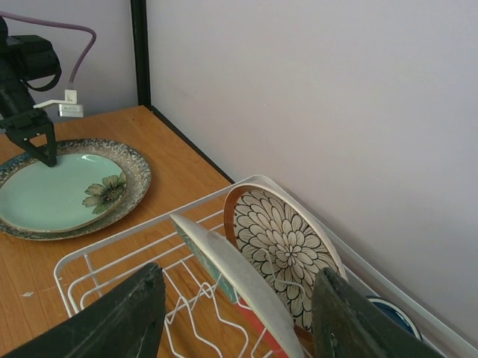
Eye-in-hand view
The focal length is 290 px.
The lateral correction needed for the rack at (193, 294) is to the left.
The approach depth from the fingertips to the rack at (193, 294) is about 8.6 inches.
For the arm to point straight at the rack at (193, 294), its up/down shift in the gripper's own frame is 10.5 inches down.
